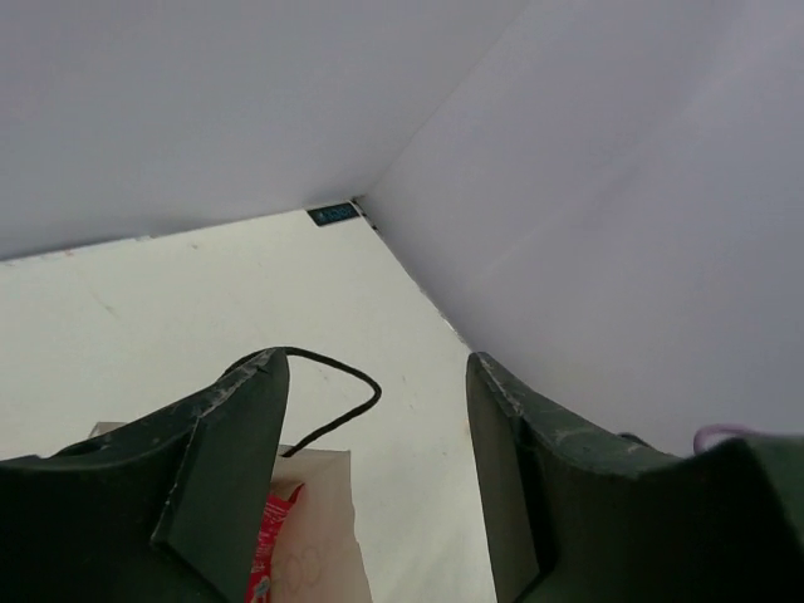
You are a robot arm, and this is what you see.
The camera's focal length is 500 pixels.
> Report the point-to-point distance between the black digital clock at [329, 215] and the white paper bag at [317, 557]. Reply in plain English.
The black digital clock at [329, 215] and the white paper bag at [317, 557] are 22.6 inches apart.
